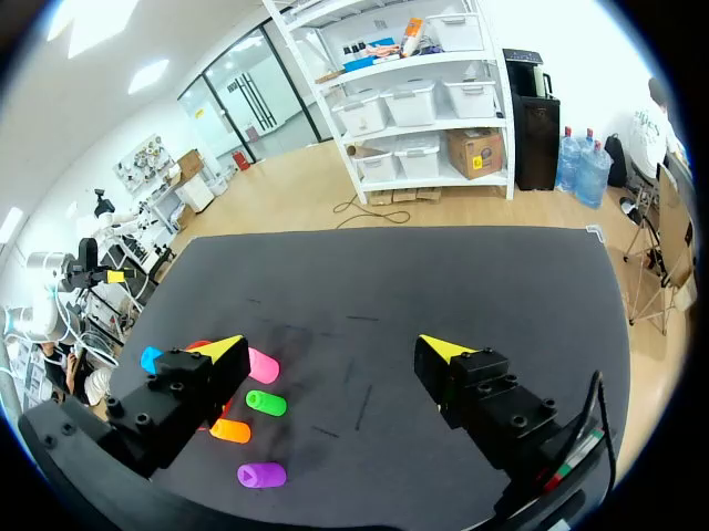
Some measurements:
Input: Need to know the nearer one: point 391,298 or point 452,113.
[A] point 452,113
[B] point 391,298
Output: B
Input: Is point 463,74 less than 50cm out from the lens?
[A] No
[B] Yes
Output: A
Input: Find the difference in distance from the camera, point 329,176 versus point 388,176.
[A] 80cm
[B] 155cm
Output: A
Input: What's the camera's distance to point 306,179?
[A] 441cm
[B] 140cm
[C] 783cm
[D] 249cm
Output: D
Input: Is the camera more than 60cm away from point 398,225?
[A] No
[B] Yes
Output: B
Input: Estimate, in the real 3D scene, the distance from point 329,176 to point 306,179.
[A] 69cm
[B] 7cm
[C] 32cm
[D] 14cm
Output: C
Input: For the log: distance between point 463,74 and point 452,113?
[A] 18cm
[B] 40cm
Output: B
